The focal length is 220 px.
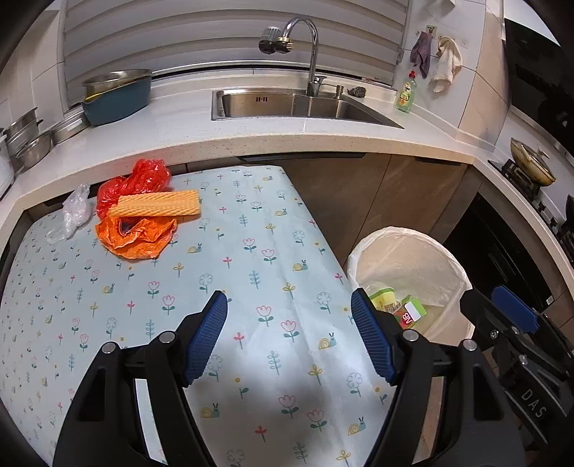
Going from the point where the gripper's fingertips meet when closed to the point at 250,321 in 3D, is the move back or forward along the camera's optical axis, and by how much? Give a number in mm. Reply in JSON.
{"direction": "forward", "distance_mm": 82}

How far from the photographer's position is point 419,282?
1.308ft

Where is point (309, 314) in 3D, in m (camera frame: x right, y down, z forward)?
(0.023, 0.086, 0.223)

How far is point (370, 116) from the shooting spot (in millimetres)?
670

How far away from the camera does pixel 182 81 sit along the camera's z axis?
2.124ft

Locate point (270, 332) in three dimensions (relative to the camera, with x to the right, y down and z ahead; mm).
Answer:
(-17, 99, 206)

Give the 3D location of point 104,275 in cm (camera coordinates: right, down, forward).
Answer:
(-24.8, 5.7, 21.9)

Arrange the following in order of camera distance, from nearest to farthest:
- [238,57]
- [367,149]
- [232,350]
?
[232,350] → [367,149] → [238,57]

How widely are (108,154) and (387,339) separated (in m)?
0.510

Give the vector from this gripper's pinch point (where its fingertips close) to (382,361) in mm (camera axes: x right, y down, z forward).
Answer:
(37, 16, -60)

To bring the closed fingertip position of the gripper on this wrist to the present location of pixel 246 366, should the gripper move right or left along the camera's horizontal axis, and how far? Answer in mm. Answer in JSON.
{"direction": "left", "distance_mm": 38}

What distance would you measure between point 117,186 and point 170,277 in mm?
201

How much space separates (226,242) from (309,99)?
74.9cm

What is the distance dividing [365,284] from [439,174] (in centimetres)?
54.1

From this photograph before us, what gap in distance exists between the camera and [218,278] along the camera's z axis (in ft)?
0.800

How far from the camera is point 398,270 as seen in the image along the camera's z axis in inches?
16.47

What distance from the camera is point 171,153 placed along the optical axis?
344mm

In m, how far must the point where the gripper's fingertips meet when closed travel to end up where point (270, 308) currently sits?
0.105

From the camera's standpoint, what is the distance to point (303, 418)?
0.147 metres

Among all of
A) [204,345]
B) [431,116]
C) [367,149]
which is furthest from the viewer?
[431,116]

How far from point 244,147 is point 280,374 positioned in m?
0.368

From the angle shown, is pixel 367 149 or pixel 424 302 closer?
pixel 424 302

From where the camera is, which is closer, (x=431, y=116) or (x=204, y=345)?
(x=204, y=345)

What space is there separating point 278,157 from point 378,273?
0.315m

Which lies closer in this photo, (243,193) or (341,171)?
(243,193)

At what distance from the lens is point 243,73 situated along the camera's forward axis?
0.717 meters

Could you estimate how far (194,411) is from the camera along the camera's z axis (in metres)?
0.139
